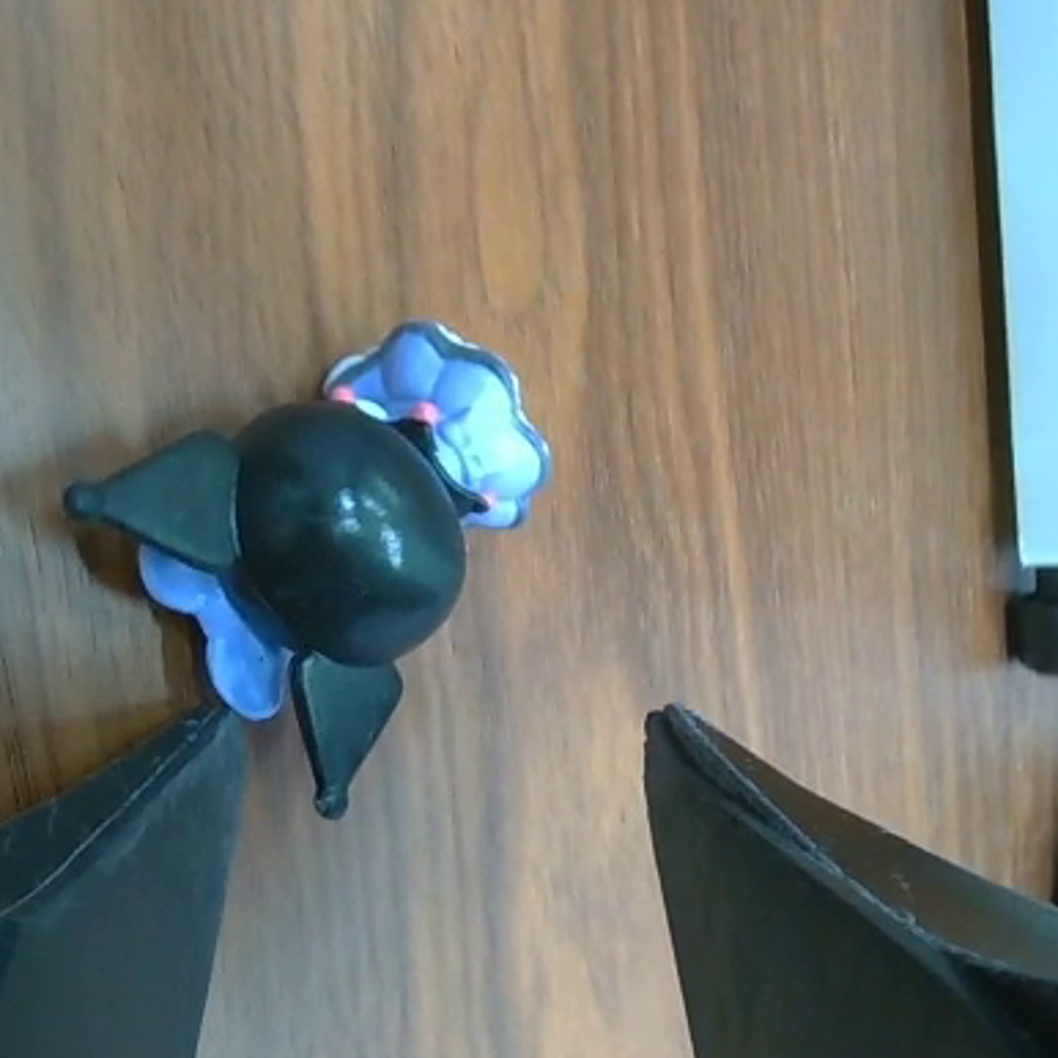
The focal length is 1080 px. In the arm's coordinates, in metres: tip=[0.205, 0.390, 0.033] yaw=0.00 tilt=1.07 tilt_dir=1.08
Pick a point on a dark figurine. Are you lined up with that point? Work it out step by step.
Dark figurine: pixel (302, 535)
Where the gripper would land if lowered vertically: (413, 722)
Error right in the picture ~ -0.026 m
Error up in the picture ~ 0.024 m
Picture right, in the arm's axes = (cos(yaw), sin(yaw)) = (cos(0.00), sin(0.00)) = (1.000, 0.000)
Picture up, in the arm's axes = (-sin(yaw), cos(yaw)) = (0.000, 1.000)
Move = error right * picture right + error up * picture up = -0.026 * (1.000, 0.000) + 0.024 * (0.000, 1.000) = (-0.026, 0.024) m
Goal = tip + move = (0.205, 0.390) + (-0.026, 0.024) = (0.179, 0.414) m
Length of the move = sqrt((-0.026)**2 + 0.024**2) = 0.035 m
Lined up (within 0.02 m)? 0.035 >= 0.02, so no
